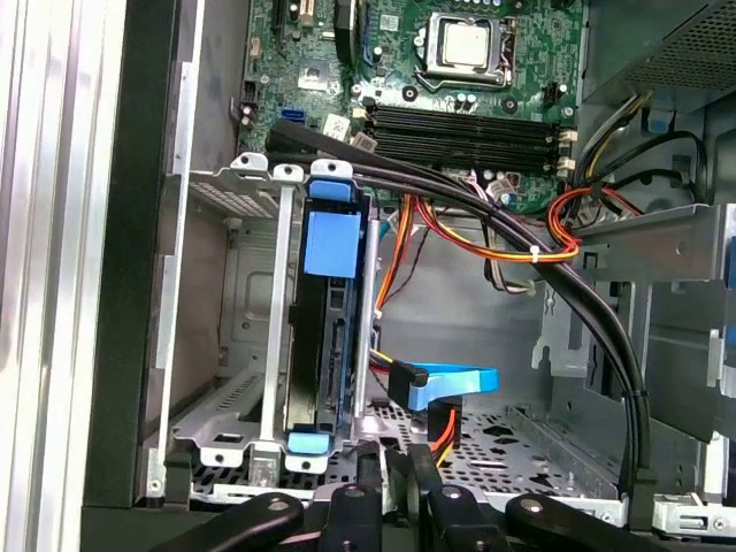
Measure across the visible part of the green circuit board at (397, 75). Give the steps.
Actual span ≈ 24.8 cm
Edge pixels: (245, 75), (577, 75)
Span in pixels = 577 - 245 = 332 px
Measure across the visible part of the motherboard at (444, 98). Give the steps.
Actual span ≈ 24.3 cm
Edge pixels: (244, 83), (575, 108)
Span in pixels = √((575 - 244)² + (108 - 83)²) = 332 px
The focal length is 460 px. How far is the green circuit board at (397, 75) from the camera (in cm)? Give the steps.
Distance = focal length · actual span / span in pixels = 460 · 24.8 / 332 = 34.4 cm
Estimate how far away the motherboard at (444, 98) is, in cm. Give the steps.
Distance = focal length · actual span / span in pixels = 460 · 24.3 / 332 = 33.7 cm
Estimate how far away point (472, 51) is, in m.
0.331
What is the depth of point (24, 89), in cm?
33.9
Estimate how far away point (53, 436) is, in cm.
34.0
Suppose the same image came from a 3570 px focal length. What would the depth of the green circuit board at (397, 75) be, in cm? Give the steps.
Distance = focal length · actual span / span in pixels = 3570 · 24.8 / 332 = 266.7 cm
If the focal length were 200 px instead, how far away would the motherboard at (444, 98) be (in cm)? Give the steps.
Distance = focal length · actual span / span in pixels = 200 · 24.3 / 332 = 14.6 cm
